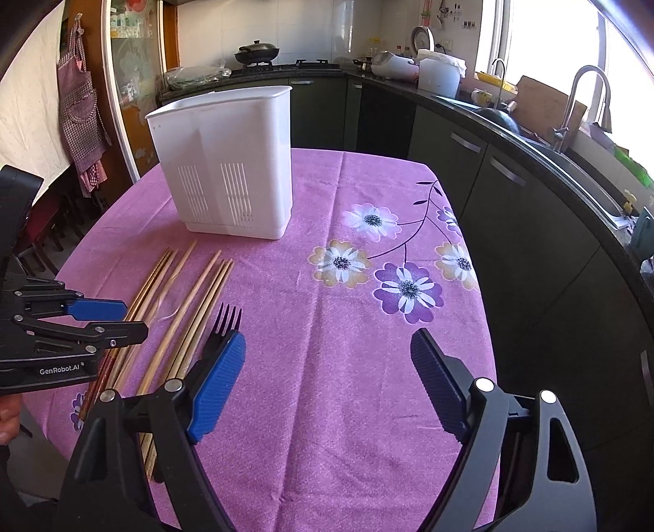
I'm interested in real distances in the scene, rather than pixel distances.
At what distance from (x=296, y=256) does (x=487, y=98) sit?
1255 mm

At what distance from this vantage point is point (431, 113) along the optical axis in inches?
27.46

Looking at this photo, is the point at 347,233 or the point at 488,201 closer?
the point at 347,233

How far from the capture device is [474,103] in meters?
0.851

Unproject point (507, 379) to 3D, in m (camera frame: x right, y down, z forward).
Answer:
(0.532, 0.318, 0.538)

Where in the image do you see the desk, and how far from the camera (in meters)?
[367, 409], 0.161 meters

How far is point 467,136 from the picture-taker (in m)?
0.573

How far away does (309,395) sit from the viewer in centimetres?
16.8

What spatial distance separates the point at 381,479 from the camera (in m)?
0.125

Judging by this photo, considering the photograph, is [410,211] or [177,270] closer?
[177,270]

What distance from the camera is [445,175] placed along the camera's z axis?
729 millimetres

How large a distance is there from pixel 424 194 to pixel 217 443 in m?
0.395

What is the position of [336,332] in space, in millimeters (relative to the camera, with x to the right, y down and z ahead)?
(10, 51, 202)

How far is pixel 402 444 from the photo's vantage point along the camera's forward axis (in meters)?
0.142

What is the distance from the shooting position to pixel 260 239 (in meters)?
0.275

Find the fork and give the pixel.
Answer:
(220,327)

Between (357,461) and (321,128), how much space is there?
1.861 metres

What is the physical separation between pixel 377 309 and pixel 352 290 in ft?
0.097

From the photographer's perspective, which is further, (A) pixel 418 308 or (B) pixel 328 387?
(A) pixel 418 308
